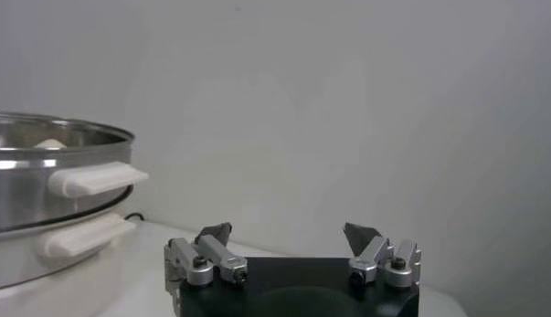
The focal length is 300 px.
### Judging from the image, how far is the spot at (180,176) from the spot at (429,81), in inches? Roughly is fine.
20 inches

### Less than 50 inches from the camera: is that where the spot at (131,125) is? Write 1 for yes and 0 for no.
1

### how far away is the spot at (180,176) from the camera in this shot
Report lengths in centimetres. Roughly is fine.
64 centimetres

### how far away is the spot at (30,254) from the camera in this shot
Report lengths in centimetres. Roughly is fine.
27 centimetres

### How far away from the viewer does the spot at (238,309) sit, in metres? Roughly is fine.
0.12 metres

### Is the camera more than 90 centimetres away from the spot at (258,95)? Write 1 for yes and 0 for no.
0

